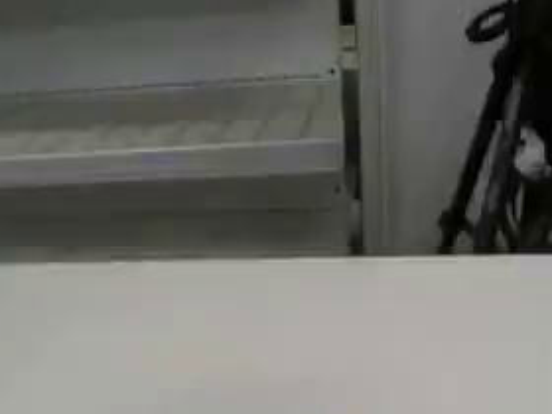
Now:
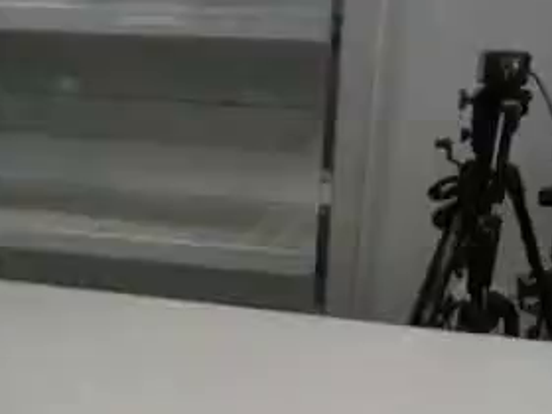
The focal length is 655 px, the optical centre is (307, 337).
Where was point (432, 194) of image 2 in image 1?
[470, 34]
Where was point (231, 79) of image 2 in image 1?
out of view
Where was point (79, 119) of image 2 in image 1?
[1, 4]
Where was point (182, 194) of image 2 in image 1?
[150, 84]
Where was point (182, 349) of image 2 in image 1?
[185, 367]
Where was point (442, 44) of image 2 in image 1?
out of view
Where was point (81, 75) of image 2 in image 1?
out of view
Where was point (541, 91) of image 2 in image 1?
out of view
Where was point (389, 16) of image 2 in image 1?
out of view
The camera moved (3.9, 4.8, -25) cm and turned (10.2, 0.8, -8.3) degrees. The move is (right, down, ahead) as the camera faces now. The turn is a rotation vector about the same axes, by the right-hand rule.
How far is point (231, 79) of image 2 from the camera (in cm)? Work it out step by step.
Match in image 1: out of view, so can't triangulate
Depth by eye: about 135.2 cm
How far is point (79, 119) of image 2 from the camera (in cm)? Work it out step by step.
Match in image 1: (1, 4)
Lens distortion: small
With the camera's turn undone = (1, 4) rotated by (-10.2, -0.8, 8.3) degrees = (53, 101)
Parallax in x = 53 - 79 = -26 px
Pixels from centre = 53 - 307 = -254 px
Depth = (focal length * move right - pixels from centre * move ahead) / parallax = (655 * 3.9 - (-254) * (-25)) / (-26) = (2554.5 - 6350) / (-26) = -3795.5 / (-26) = 146.0 cm
